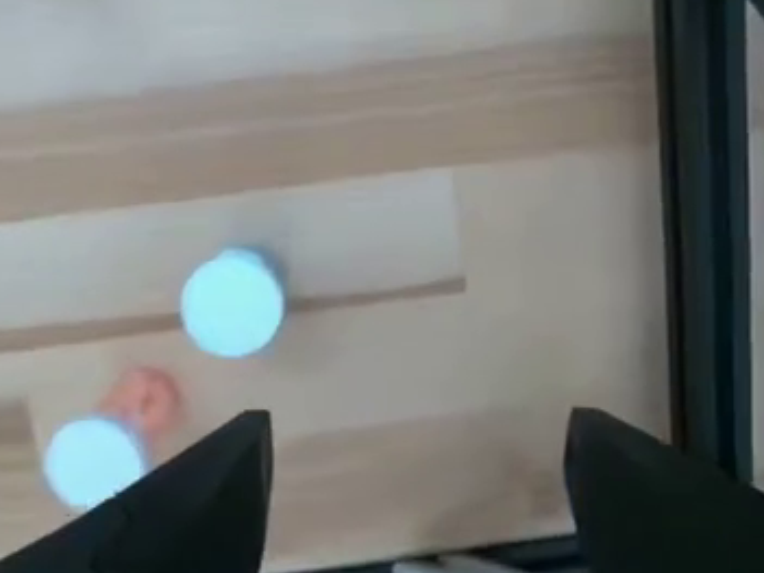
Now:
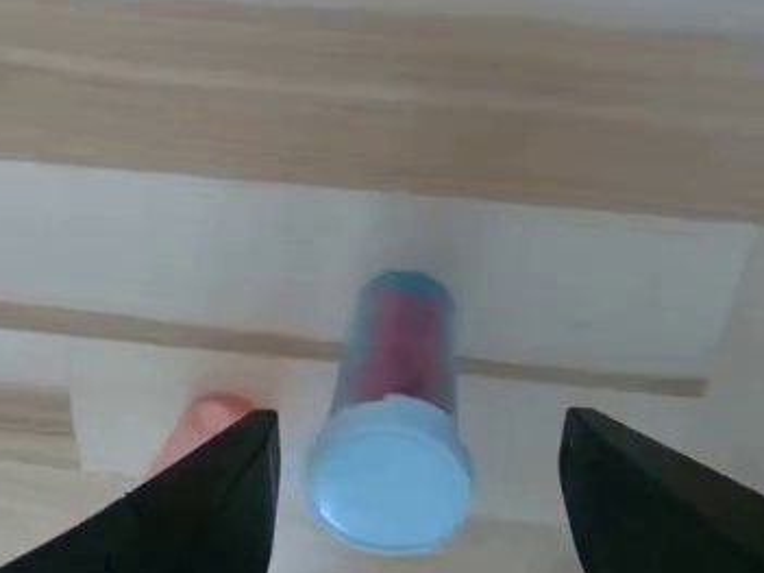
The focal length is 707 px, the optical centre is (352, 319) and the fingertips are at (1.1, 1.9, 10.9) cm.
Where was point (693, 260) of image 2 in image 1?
[421, 198]
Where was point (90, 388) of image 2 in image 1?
[40, 390]
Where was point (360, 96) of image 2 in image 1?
[187, 140]
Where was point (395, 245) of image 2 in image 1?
[229, 230]
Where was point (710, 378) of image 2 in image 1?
[465, 275]
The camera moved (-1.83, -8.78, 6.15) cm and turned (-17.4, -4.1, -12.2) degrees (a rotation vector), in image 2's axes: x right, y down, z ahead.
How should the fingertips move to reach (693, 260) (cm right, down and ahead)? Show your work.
Match in image 1: (421, 198)
Lens distortion: small
Without the rotation = (421, 198) rotated by (17.4, 4.1, 12.2) degrees = (534, -18)
Shift in y = -18 - 260 = -278 px
Pixels from centre = -18 - 319 = -337 px
Depth = (focal length · move down - pixels from centre · move ahead) / shift = (707 · (-8.78) - (-337) · 6.15) / (-278) = (-6207.46 - (-2072.55)) / (-278) = -4134.91 / (-278) = 14.9 cm
Right of the camera = (x - centre x) · depth / focal length = (693 - 352) · 14.9 / 707 = 7.2 cm
Down from the camera = (y - centre y) · depth / focal length = (260 - 319) · 14.9 / 707 = -1.2 cm
From the fingertips = (right, down, depth) - fingertips = (7.2, -1.2, 14.9) - (1.1, 1.9, 10.9) = (6.1, -3.1, 4.0) cm
Between the fingers? no
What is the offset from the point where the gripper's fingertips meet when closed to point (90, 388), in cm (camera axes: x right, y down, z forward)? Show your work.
Match in image 1: (40, 390)
Lens distortion: small
Without the rotation = (40, 390) rotated by (17.4, 4.1, 12.2) degrees = (106, 112)
Shift in y = 112 - 388 = -276 px
Pixels from centre = 112 - 319 = -207 px
Depth = (focal length · move down - pixels from centre · move ahead) / shift = (707 · (-8.78) - (-207) · 6.15) / (-276) = (-6207.46 - (-1273.05)) / (-276) = -4934.41 / (-276) = 17.9 cm
Right of the camera = (x - centre x) · depth / focal length = (90 - 352) · 17.9 / 707 = -6.6 cm
Down from the camera = (y - centre y) · depth / focal length = (388 - 319) · 17.9 / 707 = 1.7 cm
From the fingertips = (right, down, depth) - fingertips = (-6.6, 1.7, 17.9) - (1.1, 1.9, 10.9) = (-7.7, -0.2, 7.0) cm
Between the fingers? no
